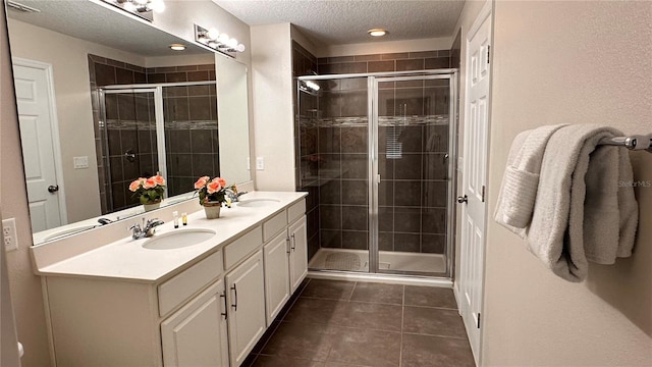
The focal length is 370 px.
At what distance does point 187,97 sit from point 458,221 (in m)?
2.38

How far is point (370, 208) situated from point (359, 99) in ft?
3.81

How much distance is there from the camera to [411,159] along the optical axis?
12.8ft

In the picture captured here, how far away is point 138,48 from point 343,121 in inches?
90.8

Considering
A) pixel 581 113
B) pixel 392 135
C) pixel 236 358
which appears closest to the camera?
pixel 581 113

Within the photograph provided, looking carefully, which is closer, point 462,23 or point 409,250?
point 462,23

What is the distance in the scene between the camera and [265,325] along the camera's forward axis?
8.08 ft

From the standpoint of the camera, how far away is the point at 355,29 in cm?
354

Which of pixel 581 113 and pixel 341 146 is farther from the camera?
pixel 341 146

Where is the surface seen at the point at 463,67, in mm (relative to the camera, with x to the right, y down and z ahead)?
(1075, -907, 2904)

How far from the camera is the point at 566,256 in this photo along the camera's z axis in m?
0.75

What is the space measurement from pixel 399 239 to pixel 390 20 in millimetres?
2217

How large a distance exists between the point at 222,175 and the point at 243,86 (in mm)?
887

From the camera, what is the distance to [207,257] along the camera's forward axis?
1778 millimetres

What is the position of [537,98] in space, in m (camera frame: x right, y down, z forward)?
(0.71, -0.29, 1.25)

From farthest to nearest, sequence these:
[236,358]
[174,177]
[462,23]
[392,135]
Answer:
[392,135]
[462,23]
[174,177]
[236,358]

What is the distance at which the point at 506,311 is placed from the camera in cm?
162

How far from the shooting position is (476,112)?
2385 mm

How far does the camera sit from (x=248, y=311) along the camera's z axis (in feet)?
7.25

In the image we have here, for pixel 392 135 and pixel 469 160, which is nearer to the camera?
pixel 469 160

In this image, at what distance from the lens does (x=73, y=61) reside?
5.70ft

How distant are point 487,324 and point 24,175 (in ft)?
7.50

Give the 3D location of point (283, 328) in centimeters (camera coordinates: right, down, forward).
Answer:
(-31, 108, 276)
